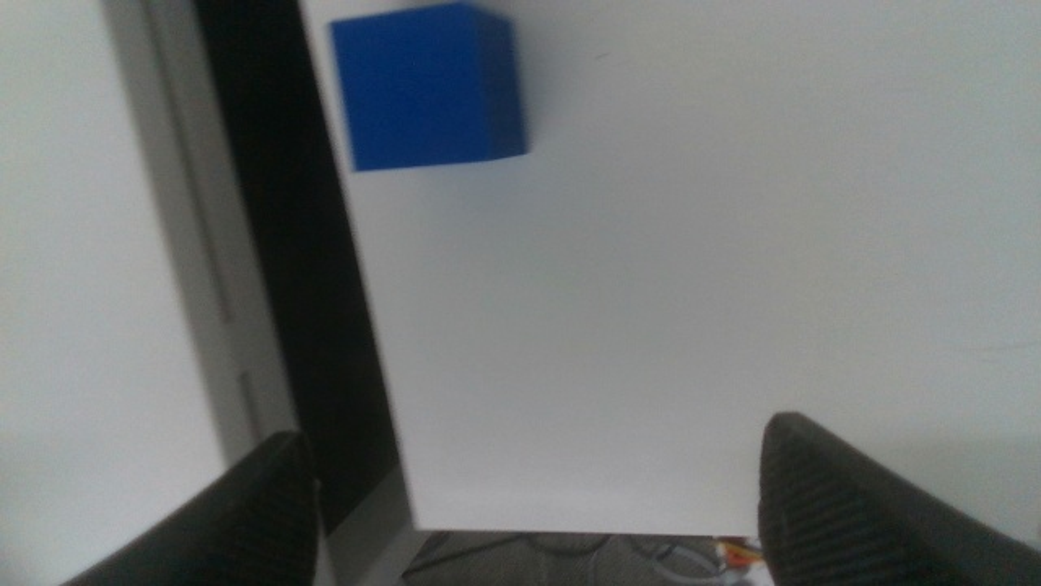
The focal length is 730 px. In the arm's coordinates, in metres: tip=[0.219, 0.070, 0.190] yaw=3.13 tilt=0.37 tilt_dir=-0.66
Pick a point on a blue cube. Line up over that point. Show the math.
Blue cube: at (426, 87)
Going straight down, the gripper lands at: (665, 300)
Offset right in the picture ~ -0.067 m
Offset up in the picture ~ 0.076 m
Picture right, in the arm's axes = (cos(yaw), sin(yaw)) = (cos(3.13), sin(3.13)) = (-1.000, 0.012)
Picture up, in the arm's axes = (-sin(yaw), cos(yaw)) = (-0.012, -1.000)
Move = offset right * picture right + offset up * picture up = -0.067 * (-1.000, 0.012) + 0.076 * (-0.012, -1.000) = (0.066, -0.077) m
Target = tip + move = (0.219, 0.070) + (0.066, -0.077) = (0.285, -0.007) m
Distance to move = sqrt(0.066**2 + (-0.077)**2) = 0.101 m
Lined up before the move (within 0.02 m)? 0.101 >= 0.02, so no
